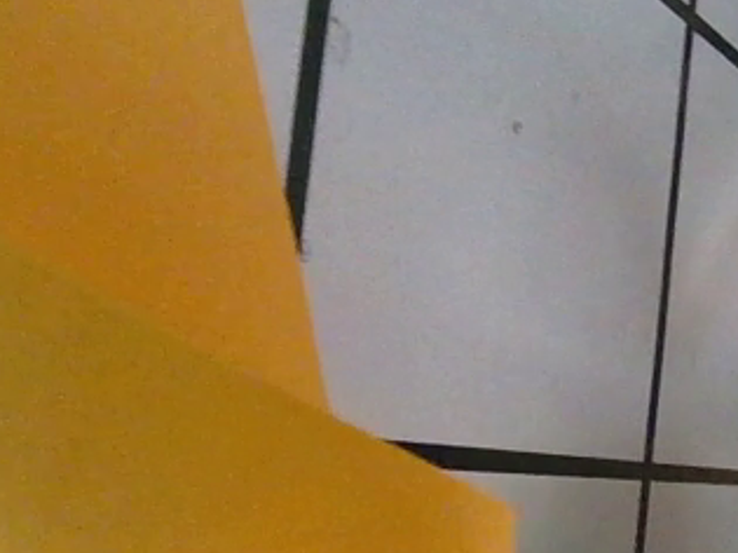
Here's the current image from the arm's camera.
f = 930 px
Input: Work out how far the surface at (193, 455) is from the camera's viewpoint.
[A] 10.9 centimeters [B] 22.6 centimeters
Output: [A]
Input: Nearer to camera: the surface at (708, 73), or the surface at (115, 268)?
[A] the surface at (115, 268) [B] the surface at (708, 73)
Output: [A]
Input: How far away does the surface at (572, 8) sit from the point where this was shot?
[A] 57.3 centimeters [B] 31.5 centimeters [C] 17.3 centimeters
Output: [C]
